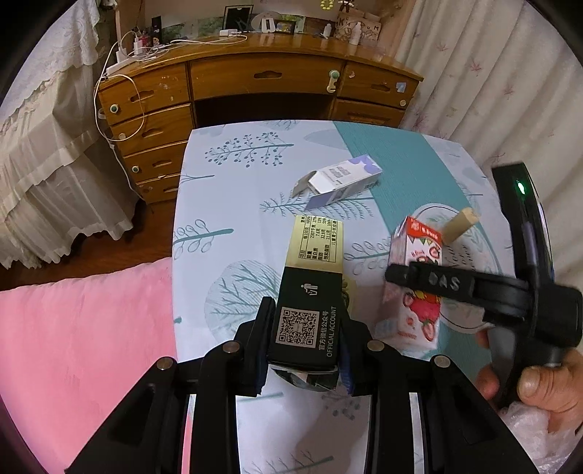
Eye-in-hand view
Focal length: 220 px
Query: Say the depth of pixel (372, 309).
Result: approximately 25.5 centimetres
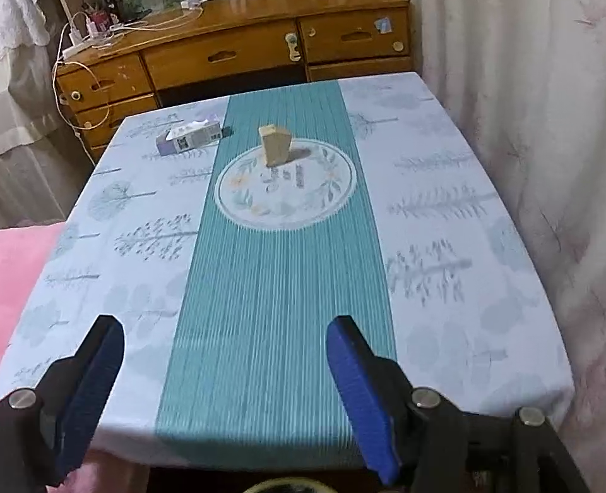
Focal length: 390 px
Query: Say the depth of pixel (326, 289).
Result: approximately 52.1 centimetres
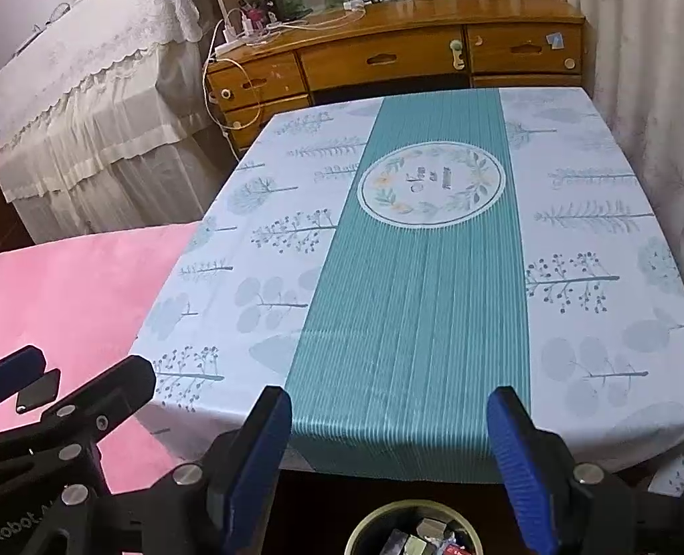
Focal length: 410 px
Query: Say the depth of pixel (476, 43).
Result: approximately 119.8 centimetres
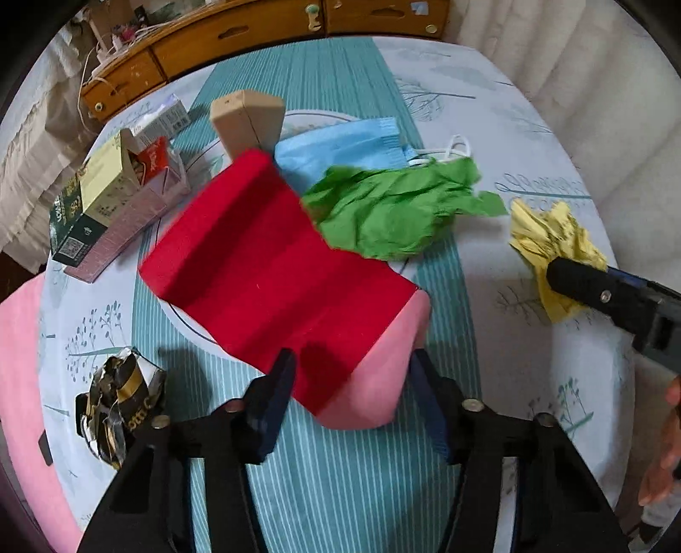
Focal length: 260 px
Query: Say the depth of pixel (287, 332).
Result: approximately 14.9 centimetres
